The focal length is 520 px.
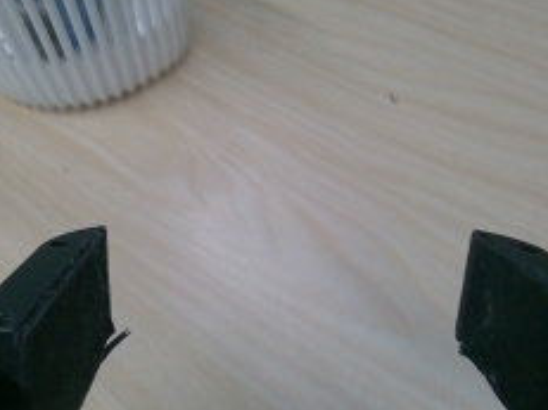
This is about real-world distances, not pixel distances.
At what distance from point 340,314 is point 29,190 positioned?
0.490 ft

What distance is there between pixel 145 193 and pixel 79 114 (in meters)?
0.07

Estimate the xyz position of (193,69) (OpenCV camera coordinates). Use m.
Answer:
(-0.044, -0.073, 0.279)

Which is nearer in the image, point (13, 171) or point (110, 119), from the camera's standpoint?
point (13, 171)

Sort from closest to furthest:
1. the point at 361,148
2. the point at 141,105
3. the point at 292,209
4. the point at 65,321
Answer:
1. the point at 65,321
2. the point at 292,209
3. the point at 361,148
4. the point at 141,105

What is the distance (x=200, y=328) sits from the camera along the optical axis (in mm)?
187

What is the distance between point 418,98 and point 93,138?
0.527 feet

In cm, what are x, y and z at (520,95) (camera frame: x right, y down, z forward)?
(11.9, -5.3, 26.0)

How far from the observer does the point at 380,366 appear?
17.8 cm

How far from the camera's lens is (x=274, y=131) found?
24.9 centimetres

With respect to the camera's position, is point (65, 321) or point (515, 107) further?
point (515, 107)

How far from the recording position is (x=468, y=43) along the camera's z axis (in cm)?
28.6

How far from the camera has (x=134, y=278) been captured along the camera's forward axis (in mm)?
200

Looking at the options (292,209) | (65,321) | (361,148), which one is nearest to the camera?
(65,321)

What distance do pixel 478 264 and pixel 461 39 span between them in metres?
0.23

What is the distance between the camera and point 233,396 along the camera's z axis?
17.2cm

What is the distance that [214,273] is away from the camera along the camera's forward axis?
0.20m

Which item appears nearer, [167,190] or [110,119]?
[167,190]

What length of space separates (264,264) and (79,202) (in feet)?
0.29

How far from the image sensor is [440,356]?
180mm

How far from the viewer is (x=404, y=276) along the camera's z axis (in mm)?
200

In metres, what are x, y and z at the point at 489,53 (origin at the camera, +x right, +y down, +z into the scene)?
(0.112, -0.079, 0.280)

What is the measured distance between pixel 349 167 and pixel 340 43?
90 mm
